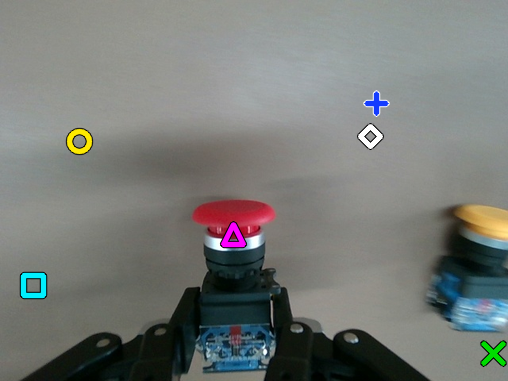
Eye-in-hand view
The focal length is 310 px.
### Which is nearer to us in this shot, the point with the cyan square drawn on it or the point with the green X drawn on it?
the point with the cyan square drawn on it

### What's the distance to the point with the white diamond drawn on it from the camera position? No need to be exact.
8 inches

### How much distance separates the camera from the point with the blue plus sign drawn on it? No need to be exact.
7 inches

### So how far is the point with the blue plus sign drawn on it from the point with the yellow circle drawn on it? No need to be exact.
7 inches

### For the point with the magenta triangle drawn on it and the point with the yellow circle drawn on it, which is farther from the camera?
the point with the yellow circle drawn on it

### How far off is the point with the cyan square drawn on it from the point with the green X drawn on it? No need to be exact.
13 inches

